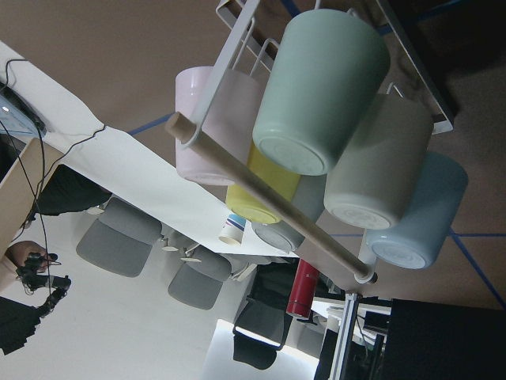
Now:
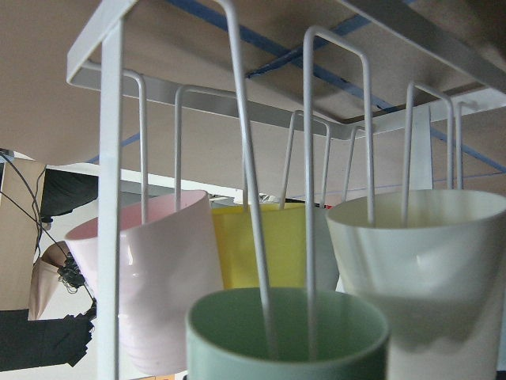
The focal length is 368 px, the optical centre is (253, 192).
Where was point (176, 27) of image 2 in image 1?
[268, 10]
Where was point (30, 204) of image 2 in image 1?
[37, 181]
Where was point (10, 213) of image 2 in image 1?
[15, 185]
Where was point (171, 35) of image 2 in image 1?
[262, 16]
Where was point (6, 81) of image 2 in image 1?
[137, 24]
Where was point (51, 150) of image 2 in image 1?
[112, 108]
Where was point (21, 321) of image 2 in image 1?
out of view
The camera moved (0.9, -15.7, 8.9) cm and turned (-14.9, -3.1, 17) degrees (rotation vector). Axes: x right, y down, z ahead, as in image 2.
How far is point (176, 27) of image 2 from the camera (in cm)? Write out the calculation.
Same point in image 1: (268, 10)
Lens distortion: small
Corrected for the turn = (268, 10) rotated by (14.9, 3.1, -17) degrees = (212, -127)
Shift in y = -127 - 27 = -154 px
Pixels from centre = -127 - 192 = -319 px
Depth = (focal length · move down - pixels from centre · move ahead) / shift = (368 · (-15.7) - (-319) · 8.9) / (-154) = (-5777.6 - (-2839.1)) / (-154) = -2938.5 / (-154) = 19.1 cm
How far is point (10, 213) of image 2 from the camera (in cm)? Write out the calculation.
Same point in image 1: (15, 185)
Lens distortion: small
Corrected for the turn = (15, 185) rotated by (14.9, 3.1, -17) degrees = (33, 157)
Shift in y = 157 - 213 = -56 px
Pixels from centre = 157 - 192 = -35 px
Depth = (focal length · move down - pixels from centre · move ahead) / shift = (368 · (-15.7) - (-35) · 8.9) / (-56) = (-5777.6 - (-311.5)) / (-56) = -5466.1 / (-56) = 97.6 cm
